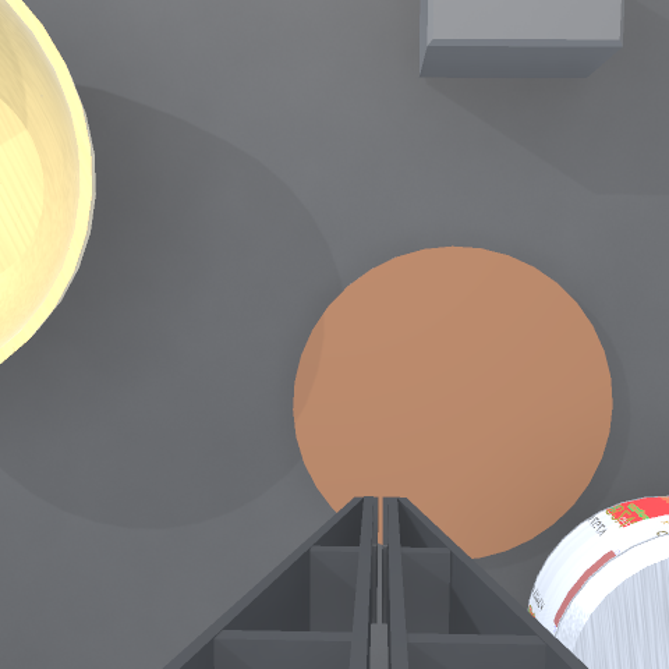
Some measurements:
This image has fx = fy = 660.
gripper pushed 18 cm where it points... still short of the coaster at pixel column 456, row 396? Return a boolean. False
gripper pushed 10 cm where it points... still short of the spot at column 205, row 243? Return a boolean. False
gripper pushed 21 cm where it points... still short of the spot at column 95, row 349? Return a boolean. False
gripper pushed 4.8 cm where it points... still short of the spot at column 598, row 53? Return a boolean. True
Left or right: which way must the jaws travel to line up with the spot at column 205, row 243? Left.
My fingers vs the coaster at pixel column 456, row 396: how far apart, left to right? Right by 0.023 m.
